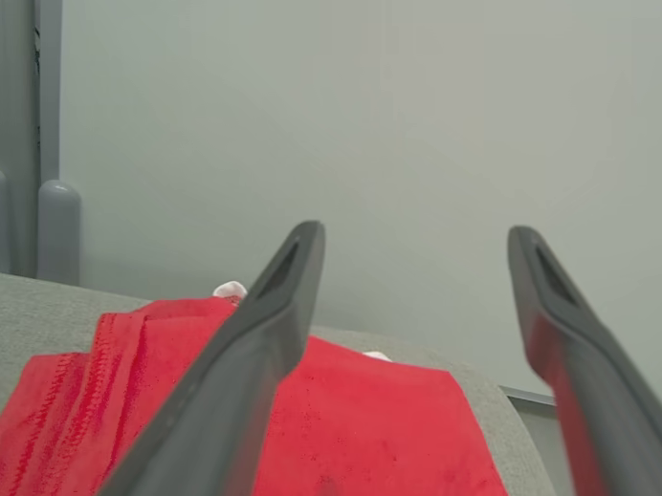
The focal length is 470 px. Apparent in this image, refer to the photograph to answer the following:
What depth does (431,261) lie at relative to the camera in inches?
24.17

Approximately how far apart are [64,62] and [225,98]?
0.15 meters

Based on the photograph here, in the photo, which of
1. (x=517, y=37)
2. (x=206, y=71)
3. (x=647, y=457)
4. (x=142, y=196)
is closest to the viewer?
(x=647, y=457)

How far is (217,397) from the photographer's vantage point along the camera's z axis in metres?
0.07

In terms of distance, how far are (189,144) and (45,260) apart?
237 mm

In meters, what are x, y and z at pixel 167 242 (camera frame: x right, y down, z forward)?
(-0.192, -0.009, 0.610)

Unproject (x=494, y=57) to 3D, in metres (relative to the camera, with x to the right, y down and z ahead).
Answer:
(0.163, -0.194, 0.441)

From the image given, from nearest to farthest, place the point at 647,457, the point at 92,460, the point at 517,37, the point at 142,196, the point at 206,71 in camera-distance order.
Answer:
the point at 647,457 < the point at 92,460 < the point at 517,37 < the point at 206,71 < the point at 142,196

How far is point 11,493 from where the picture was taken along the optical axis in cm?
16.3

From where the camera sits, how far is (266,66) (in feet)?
1.53

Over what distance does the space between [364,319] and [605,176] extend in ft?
1.24

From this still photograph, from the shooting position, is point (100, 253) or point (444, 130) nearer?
point (444, 130)

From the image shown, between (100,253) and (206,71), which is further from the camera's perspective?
(100,253)

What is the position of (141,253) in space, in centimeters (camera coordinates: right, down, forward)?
(-22.6, 0.4, 62.2)

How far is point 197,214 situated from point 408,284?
0.28 meters

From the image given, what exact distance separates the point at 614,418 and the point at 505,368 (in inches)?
29.74

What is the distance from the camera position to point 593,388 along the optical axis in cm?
6.6

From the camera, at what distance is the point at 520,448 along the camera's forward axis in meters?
0.32

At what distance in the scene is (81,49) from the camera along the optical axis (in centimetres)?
46.6

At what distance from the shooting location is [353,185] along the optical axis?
1.795ft

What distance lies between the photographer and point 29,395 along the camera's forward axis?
192 mm

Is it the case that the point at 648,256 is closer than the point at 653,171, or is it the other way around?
the point at 653,171

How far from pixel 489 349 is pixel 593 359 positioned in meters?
0.70
